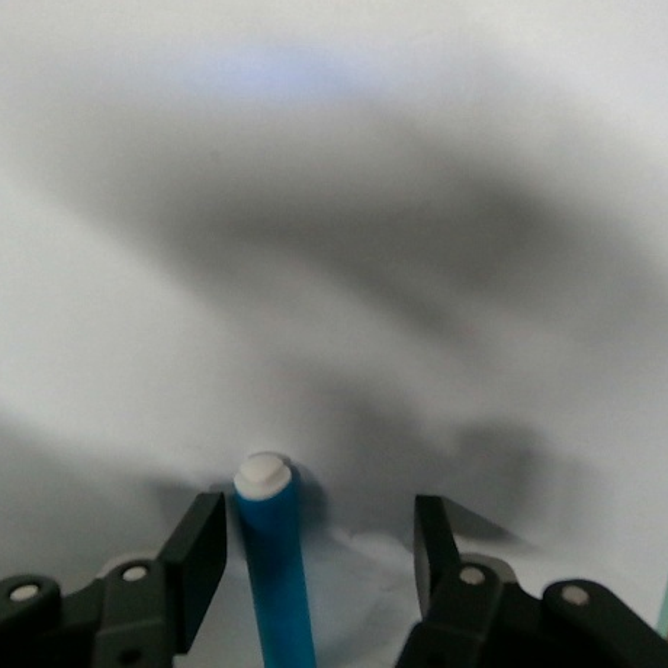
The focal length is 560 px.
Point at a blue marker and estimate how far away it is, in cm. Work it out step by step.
Position in the image: (265, 485)
Endpoints: (249, 566), (300, 558)
Size in the image = sqrt((300 - 249)^2 + (566 - 558)^2) = 52 px
Physical size ≈ 1.5 cm
Distance = focal length * physical size / size in the image = 560 * 1.5 / 52 = 16.2 cm
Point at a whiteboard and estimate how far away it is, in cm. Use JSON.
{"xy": [410, 233], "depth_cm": 13.4}
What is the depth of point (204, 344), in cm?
14.7
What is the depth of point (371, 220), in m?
0.134
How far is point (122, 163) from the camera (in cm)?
13.4
